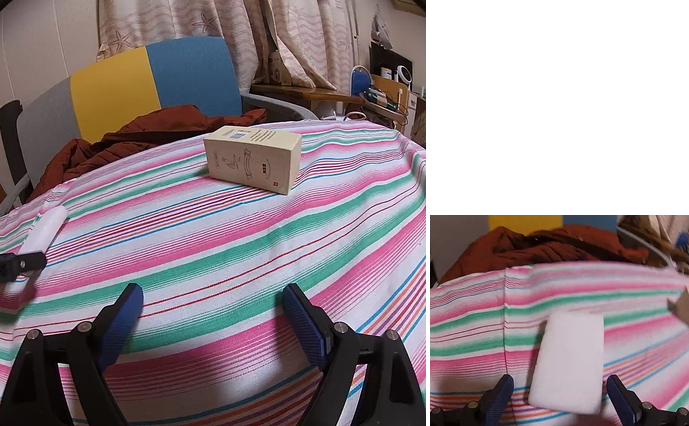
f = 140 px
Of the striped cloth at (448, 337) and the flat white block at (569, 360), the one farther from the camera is the striped cloth.
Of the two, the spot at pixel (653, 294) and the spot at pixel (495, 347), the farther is the spot at pixel (653, 294).
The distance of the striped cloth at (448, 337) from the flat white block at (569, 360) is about 15.2 cm.
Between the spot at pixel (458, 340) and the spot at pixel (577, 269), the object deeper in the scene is the spot at pixel (577, 269).
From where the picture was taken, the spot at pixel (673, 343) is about 15.7 cm away.
